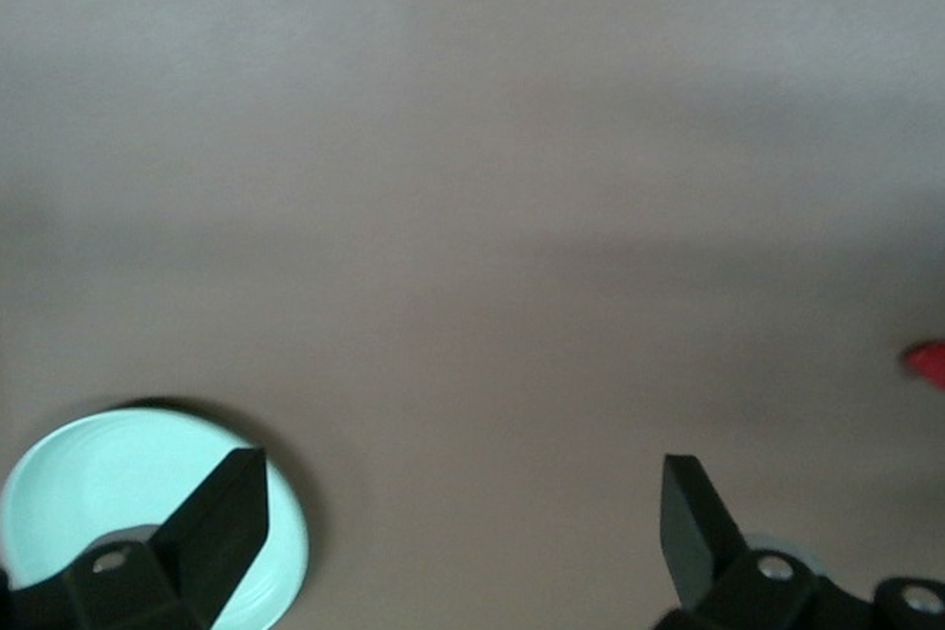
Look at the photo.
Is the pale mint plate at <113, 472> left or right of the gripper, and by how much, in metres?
0.260 metres to the left
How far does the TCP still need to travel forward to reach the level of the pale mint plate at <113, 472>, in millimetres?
279 millimetres
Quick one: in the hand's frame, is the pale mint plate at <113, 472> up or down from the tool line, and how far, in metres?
0.122 metres down
